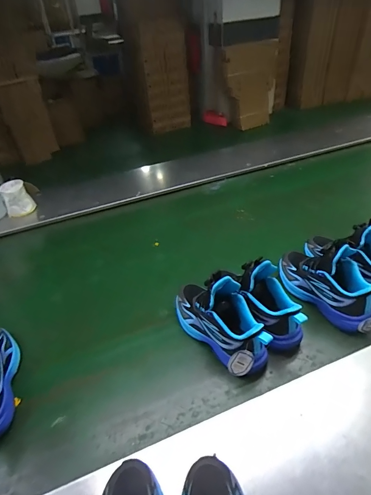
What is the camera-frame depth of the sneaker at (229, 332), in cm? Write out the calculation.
Edge pixels: (189, 284), (246, 376)
True size across the line of sight ≈ 20.9 cm
Size in the image = √((246 − 189)² + (376 − 284)²) = 108 px
Focal length ≈ 330 px
Depth = focal length × true size ÷ size in the image = 330 × 20.9 ÷ 108 = 63.9 cm
